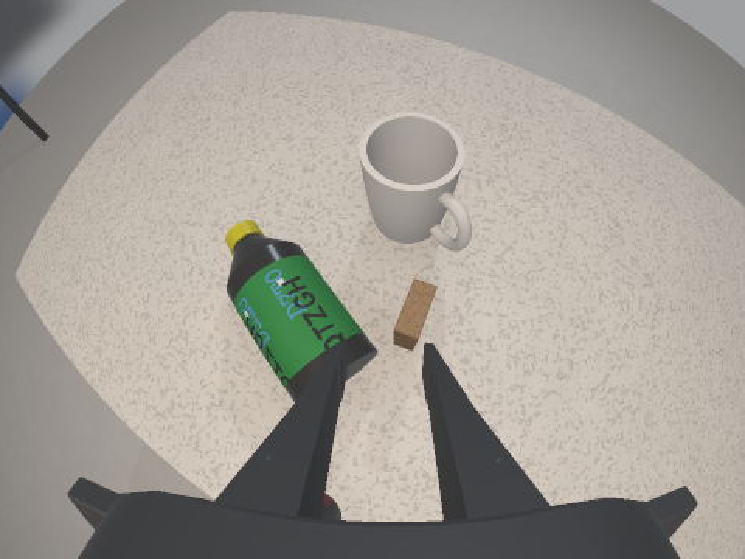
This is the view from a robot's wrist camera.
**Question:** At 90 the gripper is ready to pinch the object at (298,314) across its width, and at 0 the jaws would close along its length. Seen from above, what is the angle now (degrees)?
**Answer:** 52

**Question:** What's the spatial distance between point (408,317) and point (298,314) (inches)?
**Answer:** 3

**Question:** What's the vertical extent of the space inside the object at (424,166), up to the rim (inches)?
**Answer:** 3

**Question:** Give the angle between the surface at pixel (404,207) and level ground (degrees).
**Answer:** 89

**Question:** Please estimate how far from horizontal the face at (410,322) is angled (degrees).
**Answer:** 0

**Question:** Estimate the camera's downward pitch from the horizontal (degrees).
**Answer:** 71

